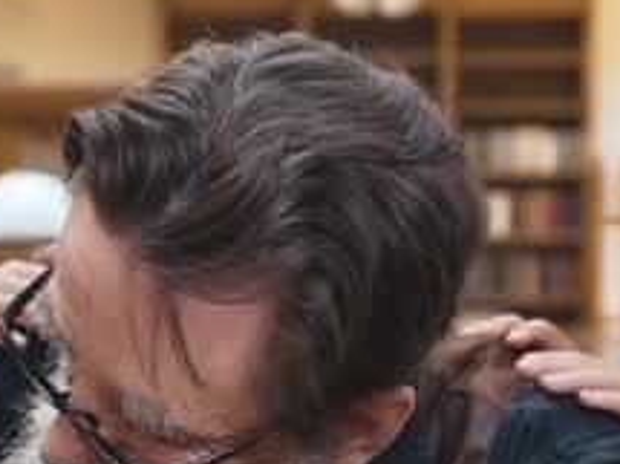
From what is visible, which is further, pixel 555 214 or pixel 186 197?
pixel 555 214

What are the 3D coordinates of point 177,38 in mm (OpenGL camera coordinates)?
(-827, 1202, -13178)

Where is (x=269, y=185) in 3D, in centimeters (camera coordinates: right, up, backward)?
(-2, 2, -109)

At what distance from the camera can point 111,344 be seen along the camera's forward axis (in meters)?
1.11

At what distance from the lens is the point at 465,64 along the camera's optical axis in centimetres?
1336

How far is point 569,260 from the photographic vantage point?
13.5 meters

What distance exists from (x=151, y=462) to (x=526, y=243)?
12.3 m

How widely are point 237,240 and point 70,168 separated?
0.48 feet

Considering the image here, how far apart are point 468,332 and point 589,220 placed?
39.6ft

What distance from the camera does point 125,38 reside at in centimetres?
1346

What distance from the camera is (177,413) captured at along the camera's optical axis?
3.70ft

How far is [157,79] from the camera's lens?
117 centimetres

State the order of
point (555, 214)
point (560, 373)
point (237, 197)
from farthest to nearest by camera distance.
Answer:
point (555, 214)
point (560, 373)
point (237, 197)

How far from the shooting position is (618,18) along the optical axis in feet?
45.8

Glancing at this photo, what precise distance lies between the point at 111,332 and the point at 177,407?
5 cm

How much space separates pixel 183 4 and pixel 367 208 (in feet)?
39.4

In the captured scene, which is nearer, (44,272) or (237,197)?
(237,197)

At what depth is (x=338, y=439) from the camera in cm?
120

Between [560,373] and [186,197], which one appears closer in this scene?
[186,197]

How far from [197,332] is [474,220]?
0.18m

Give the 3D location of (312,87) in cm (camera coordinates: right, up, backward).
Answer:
(0, 8, -114)

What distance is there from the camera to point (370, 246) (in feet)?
3.65

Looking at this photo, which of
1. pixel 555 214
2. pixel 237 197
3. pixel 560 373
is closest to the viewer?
pixel 237 197
